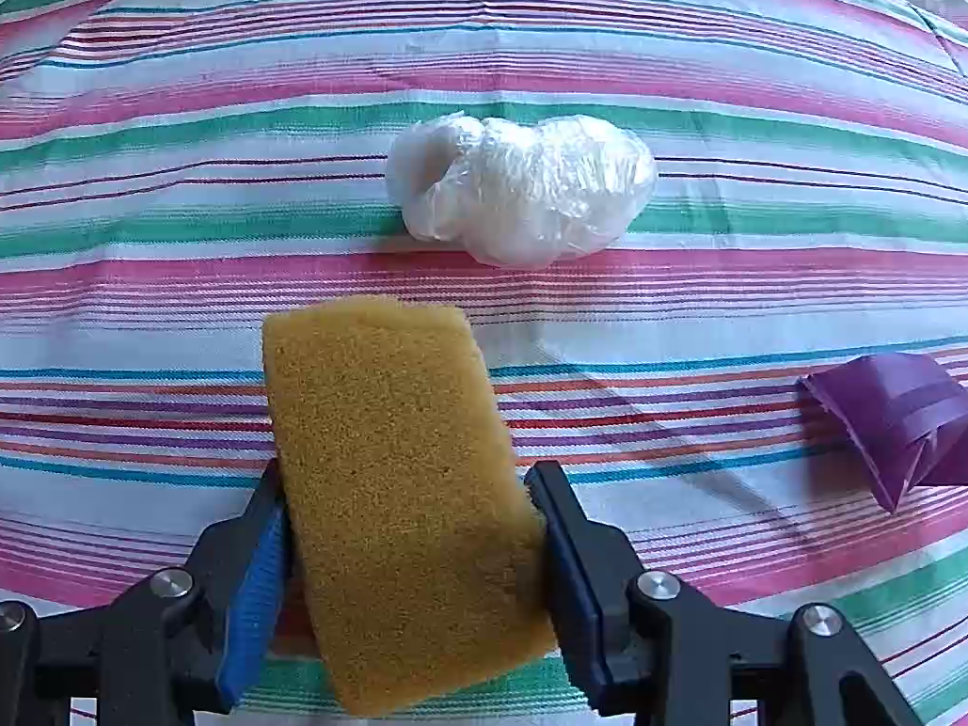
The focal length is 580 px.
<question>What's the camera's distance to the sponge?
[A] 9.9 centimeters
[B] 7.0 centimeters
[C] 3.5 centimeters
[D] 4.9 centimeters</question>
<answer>A</answer>
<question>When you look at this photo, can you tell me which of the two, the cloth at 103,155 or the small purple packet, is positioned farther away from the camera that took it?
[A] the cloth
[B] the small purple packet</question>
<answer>A</answer>
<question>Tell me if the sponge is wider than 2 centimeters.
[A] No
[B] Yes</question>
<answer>B</answer>
